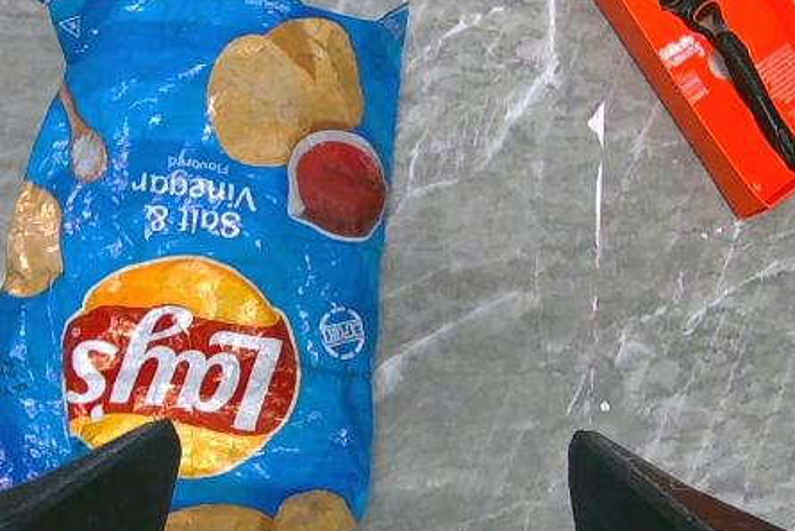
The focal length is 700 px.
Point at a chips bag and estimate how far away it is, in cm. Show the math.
Position in the image: (195, 240)
Opposite edges: (7, 242), (376, 318)
Size in the image = sqrt((376 - 7)**2 + (318 - 242)**2) = 377 px
True size ~ 16.6 cm
Distance = focal length * true size / size in the image = 700 * 16.6 / 377 = 30.8 cm
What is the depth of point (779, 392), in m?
0.408
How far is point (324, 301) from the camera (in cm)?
32.2
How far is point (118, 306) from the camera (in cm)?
29.5
